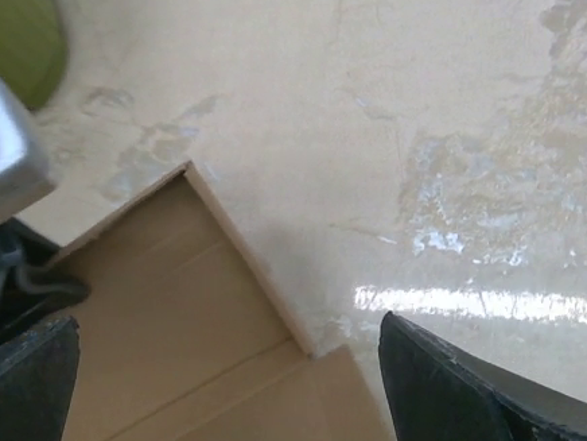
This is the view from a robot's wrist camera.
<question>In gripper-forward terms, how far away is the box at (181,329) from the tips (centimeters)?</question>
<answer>10.4 centimeters.</answer>
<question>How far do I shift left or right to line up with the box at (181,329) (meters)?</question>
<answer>For the box at (181,329): 0.031 meters left.</answer>
